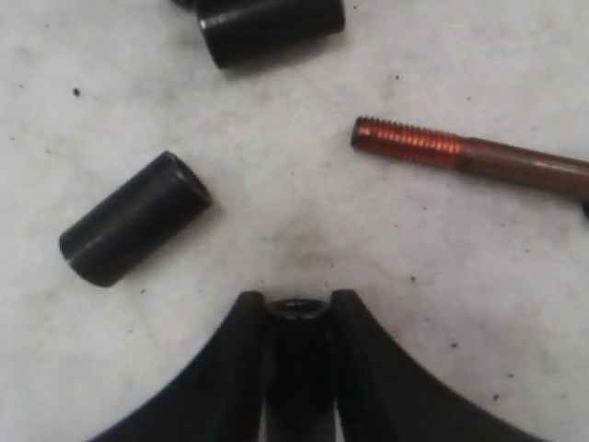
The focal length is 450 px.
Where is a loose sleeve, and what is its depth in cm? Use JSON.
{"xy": [134, 220], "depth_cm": 9.8}
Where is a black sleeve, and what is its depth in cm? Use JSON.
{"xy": [296, 354], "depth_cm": 10.3}
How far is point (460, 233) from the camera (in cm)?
10.9
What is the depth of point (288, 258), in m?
0.111
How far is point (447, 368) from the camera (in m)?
0.111
